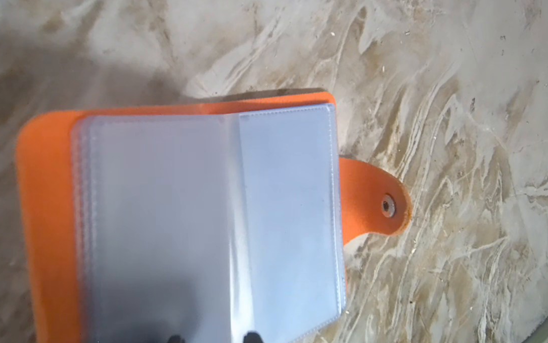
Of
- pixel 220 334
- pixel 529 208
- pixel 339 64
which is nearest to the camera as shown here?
pixel 220 334

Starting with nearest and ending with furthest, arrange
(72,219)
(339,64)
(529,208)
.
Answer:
(72,219)
(339,64)
(529,208)

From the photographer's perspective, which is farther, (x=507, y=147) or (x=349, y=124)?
(x=507, y=147)

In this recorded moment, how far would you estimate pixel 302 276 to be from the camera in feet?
0.50

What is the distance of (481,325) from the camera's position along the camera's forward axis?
0.966 ft

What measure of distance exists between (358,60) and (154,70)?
109mm

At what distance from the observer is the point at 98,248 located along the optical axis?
0.07 meters

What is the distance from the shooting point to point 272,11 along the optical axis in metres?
0.14

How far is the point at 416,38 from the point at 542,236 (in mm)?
245

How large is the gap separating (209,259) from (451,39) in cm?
20.9

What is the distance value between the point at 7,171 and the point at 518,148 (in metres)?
0.34

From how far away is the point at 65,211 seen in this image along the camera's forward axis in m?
0.06

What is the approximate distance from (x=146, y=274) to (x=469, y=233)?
25.0cm

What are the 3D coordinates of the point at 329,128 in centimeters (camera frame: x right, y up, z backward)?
(2.2, 1.8, -15.6)

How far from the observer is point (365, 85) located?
18.6cm

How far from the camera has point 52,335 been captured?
0.217ft

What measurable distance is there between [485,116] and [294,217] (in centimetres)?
19.2

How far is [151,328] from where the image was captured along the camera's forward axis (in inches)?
3.43

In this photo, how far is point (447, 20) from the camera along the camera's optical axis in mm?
229

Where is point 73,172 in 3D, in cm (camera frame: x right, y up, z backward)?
(-4.2, 0.0, -6.4)

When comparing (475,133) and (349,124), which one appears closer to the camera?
(349,124)

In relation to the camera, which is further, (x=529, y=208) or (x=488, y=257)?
(x=529, y=208)

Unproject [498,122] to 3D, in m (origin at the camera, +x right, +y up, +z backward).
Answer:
(0.159, 0.034, -0.282)
